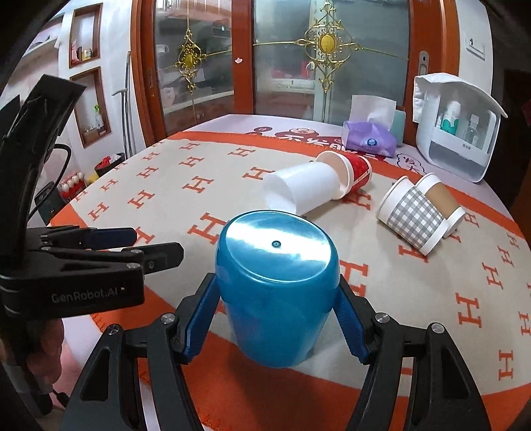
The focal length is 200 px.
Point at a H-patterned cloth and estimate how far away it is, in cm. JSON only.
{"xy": [179, 190], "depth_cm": 32.7}
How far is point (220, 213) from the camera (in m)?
0.28
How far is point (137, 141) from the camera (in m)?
1.19
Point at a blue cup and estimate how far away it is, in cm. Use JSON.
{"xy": [277, 265], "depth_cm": 9.1}
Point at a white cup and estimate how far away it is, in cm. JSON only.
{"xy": [297, 189], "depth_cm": 23.3}
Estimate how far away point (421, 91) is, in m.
0.44
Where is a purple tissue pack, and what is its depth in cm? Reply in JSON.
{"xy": [371, 138], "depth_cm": 44.0}
